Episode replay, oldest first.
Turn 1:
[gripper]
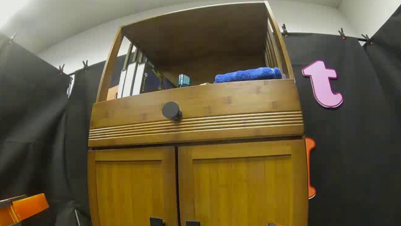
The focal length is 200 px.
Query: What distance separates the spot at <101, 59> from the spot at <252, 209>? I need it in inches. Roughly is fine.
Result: Approximately 74 in.
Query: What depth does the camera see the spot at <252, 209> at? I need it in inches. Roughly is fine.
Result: Around 12 in.
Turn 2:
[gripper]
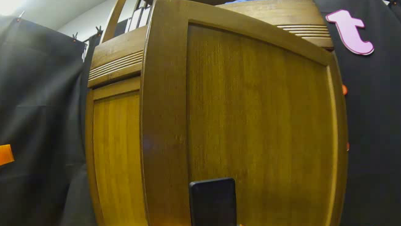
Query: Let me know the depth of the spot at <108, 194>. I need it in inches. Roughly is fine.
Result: Estimated at 15 in.
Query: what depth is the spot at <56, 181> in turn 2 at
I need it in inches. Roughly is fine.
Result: 30 in.
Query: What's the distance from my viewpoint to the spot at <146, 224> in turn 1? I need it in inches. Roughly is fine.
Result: The camera is 14 in from the spot at <146, 224> in turn 1.
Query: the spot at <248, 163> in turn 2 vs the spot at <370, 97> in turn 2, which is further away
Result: I'd go with the spot at <370, 97> in turn 2.
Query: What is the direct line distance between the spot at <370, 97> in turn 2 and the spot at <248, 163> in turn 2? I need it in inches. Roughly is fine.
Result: Around 24 in.
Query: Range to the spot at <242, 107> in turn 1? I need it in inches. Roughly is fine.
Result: 15 in.
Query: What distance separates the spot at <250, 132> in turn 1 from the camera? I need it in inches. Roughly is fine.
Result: About 14 in.
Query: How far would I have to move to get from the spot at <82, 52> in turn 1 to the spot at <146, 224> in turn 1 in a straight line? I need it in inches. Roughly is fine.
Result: Around 84 in, point to point.
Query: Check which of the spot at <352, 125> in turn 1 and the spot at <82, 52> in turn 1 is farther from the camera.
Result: The spot at <82, 52> in turn 1, I'd say.
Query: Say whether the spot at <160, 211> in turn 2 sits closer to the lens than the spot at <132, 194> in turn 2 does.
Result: Yes
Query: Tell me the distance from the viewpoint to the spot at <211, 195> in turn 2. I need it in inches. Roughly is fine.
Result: Somewhere near 4 in.
